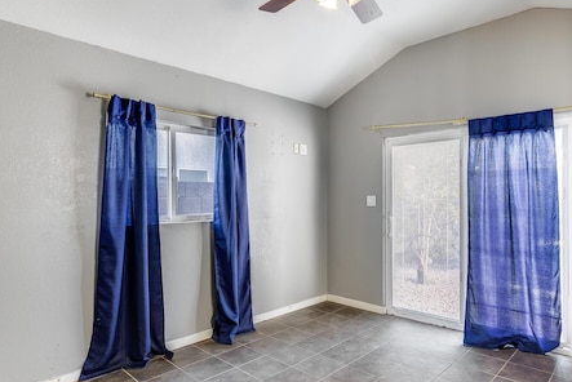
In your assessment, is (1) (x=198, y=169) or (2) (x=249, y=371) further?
(1) (x=198, y=169)

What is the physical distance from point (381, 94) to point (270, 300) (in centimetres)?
261

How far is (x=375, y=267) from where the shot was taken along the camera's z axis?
13.8 feet

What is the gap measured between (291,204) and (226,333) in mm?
1570

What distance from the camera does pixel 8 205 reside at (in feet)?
8.30

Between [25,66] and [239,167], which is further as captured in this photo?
[239,167]

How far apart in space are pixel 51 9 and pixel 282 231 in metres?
2.79

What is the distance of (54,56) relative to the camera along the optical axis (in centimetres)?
272

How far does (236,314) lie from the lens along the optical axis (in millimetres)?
3539

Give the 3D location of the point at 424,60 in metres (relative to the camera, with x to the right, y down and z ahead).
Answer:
(1.44, -1.36, 3.76)

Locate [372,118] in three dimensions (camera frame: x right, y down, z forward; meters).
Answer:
(1.01, -0.84, 4.20)

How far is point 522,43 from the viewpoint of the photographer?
313 centimetres

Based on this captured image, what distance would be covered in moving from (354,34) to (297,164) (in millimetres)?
1553

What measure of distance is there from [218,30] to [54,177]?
1661 mm

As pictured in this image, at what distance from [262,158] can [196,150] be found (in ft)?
2.57

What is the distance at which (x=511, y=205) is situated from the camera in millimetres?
3100

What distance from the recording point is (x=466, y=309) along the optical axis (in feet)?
10.8

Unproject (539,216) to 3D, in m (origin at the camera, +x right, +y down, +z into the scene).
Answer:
(2.13, 0.21, 2.97)

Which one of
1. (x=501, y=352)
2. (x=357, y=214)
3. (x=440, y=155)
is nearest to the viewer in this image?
(x=501, y=352)

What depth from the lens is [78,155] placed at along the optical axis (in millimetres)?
2812

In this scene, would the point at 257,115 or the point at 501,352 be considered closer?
the point at 501,352

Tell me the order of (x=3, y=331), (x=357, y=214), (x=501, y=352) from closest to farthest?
(x=3, y=331), (x=501, y=352), (x=357, y=214)

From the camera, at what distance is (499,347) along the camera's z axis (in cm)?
312
